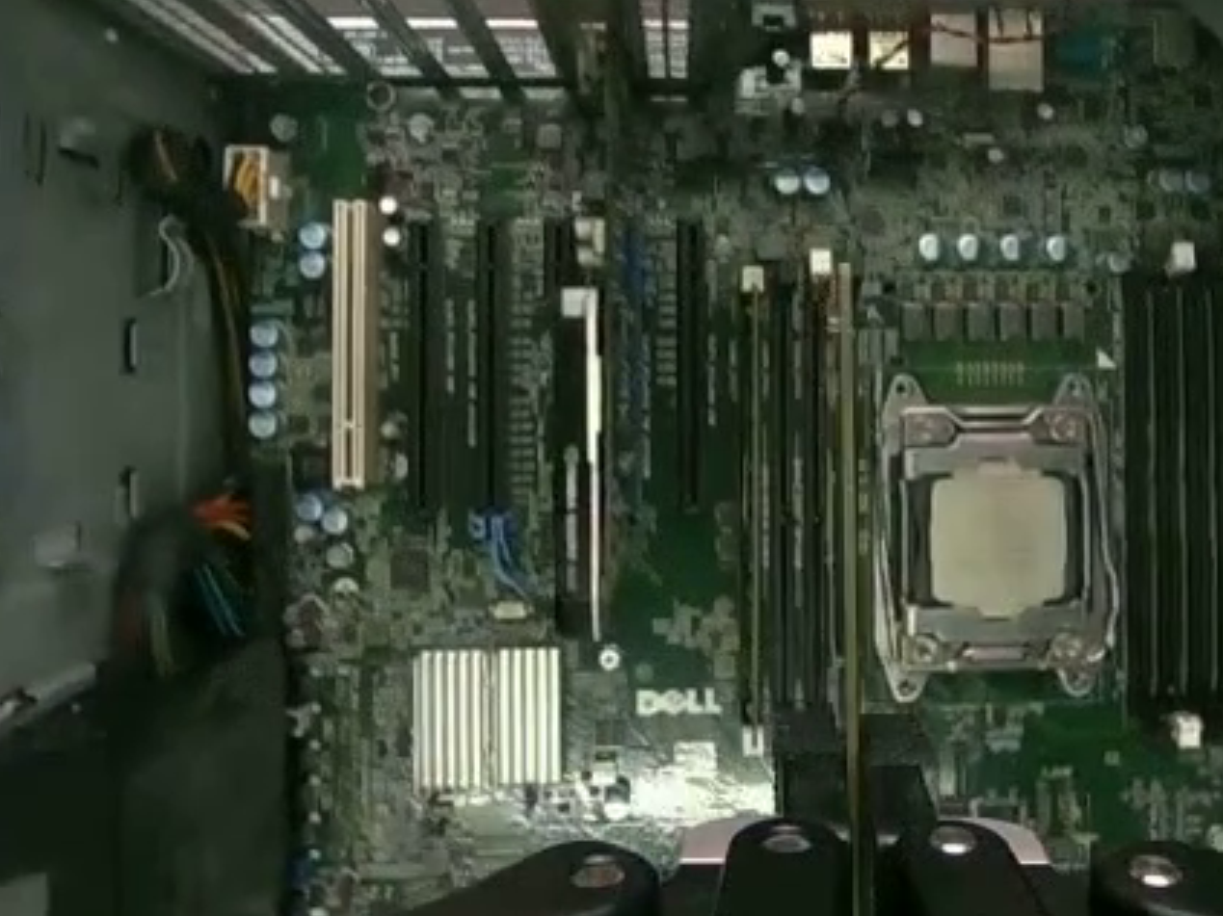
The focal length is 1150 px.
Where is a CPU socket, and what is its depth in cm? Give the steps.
Pixel: (993, 556)
Endpoints: (997, 405), (997, 671)
Size in the image = 671 - 405 = 266 px
Actual size ≈ 8.3 cm
Depth = focal length · actual size / size in the image = 1150 · 8.3 / 266 = 35.9 cm
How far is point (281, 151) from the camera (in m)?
0.353
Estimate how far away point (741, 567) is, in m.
0.360
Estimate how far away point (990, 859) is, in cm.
11.3
